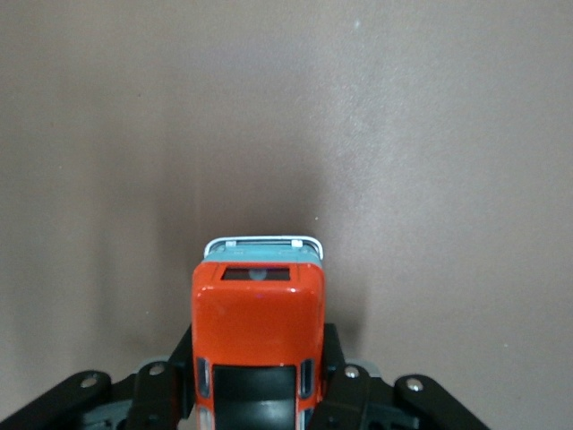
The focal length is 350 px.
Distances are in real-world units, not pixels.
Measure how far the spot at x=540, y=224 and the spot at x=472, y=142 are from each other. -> 2 inches
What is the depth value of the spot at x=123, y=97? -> 6 inches
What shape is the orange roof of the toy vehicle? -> It is roughly rectangular with rounded corners.
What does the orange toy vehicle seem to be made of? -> It seems to be made of shiny plastic.
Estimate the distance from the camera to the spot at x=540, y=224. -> 6 inches
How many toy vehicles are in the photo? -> Just one.
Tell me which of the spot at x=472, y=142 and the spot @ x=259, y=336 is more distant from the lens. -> The spot at x=472, y=142
